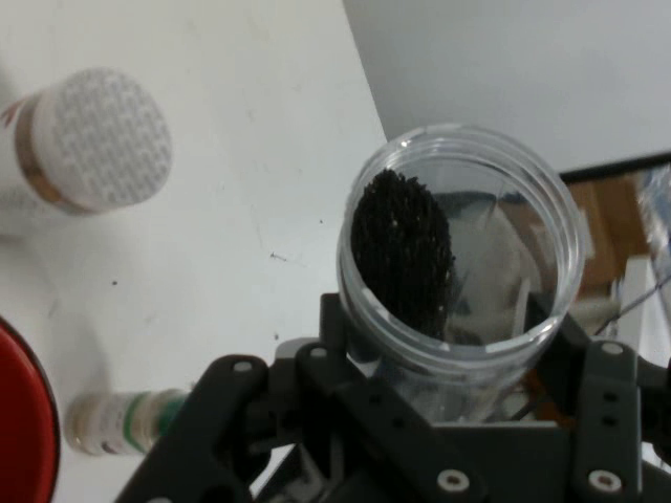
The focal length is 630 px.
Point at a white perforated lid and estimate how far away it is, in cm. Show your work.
Pixel: (101, 136)
Edge pixels: (70, 77), (133, 203)
Size in pixels = √((133 - 70)² + (203 - 77)²) = 141 px
Physical size ≈ 5.9 cm
Depth = focal length × physical size / size in pixels = 630 × 5.9 / 141 = 26.4 cm
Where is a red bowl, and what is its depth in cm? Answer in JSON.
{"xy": [28, 418], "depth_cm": 30.8}
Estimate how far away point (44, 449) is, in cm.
30.7
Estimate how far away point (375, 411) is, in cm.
11.1
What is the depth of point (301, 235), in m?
0.589
